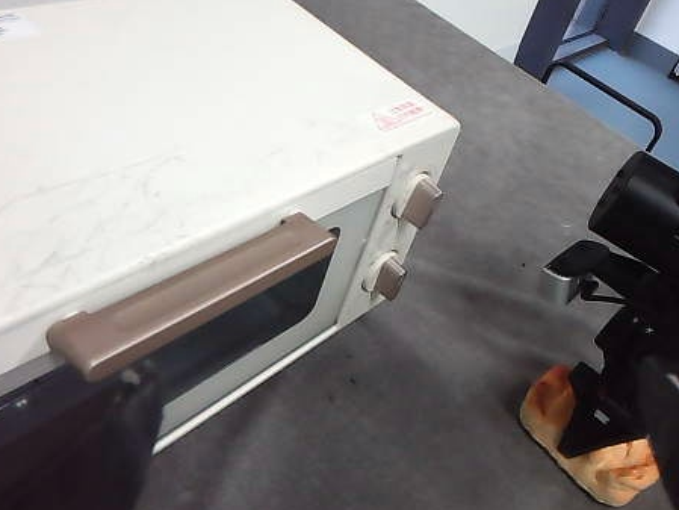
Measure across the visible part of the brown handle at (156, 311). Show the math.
Physical size ≈ 13.2 cm
Edge pixels: (65, 357), (322, 228)
Size in the image = √((322 - 65)² + (357 - 228)²) = 288 px
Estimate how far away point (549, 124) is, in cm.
95.8
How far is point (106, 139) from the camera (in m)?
0.334
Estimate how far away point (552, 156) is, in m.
0.893
